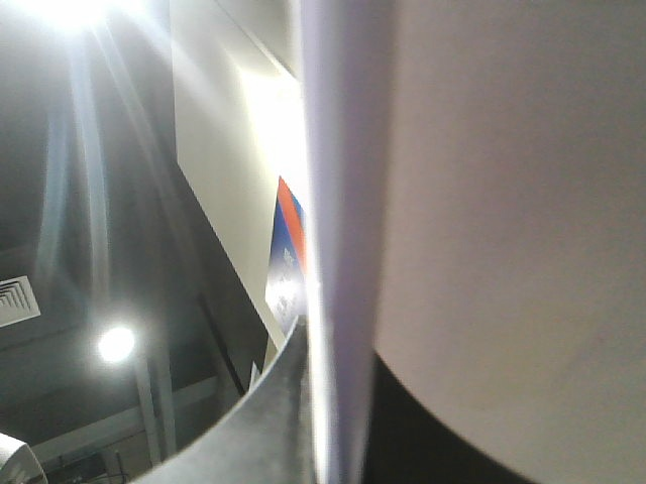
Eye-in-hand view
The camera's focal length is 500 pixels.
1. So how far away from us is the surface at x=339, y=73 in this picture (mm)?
The camera is 96 mm from the surface at x=339, y=73.
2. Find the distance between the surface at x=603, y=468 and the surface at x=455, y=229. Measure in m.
It's about 0.165 m.
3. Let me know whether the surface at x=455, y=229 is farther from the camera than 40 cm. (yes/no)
no
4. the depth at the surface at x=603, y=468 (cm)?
About 29.9 cm from the camera.
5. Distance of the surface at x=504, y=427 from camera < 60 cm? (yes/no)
yes
